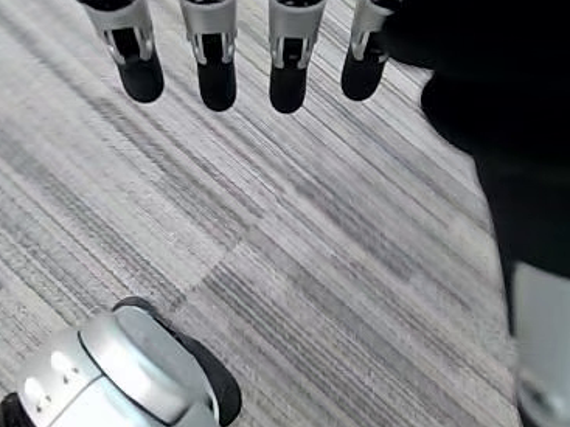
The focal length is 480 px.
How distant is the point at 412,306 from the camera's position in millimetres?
586

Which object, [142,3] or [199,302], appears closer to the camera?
[142,3]

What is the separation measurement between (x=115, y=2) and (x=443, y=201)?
0.53m

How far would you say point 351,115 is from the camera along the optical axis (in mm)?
639

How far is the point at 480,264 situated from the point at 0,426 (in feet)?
1.71

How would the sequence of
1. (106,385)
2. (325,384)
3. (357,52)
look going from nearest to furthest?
(357,52)
(106,385)
(325,384)

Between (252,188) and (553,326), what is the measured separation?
0.55 metres

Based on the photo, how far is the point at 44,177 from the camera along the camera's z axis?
0.60 metres

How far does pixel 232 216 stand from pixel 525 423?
497mm

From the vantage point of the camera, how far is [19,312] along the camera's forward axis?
558 millimetres

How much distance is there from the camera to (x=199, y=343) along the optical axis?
0.54 metres

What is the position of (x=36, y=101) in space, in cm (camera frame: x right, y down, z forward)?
(-31.7, -14.3, 62.0)

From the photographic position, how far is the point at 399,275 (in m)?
0.59

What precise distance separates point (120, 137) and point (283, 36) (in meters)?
0.51

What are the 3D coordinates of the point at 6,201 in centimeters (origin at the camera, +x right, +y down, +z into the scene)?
(-33.5, -1.5, 58.8)

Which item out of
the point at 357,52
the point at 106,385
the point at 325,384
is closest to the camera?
the point at 357,52

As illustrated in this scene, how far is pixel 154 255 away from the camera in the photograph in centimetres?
58.3

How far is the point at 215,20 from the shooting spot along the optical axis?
0.15 meters

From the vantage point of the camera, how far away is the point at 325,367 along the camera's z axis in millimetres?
565

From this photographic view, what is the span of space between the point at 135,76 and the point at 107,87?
0.47 meters

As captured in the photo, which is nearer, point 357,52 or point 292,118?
point 357,52

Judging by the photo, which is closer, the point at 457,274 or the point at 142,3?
the point at 142,3

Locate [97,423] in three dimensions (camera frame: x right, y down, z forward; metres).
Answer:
(-0.101, 0.113, 0.264)
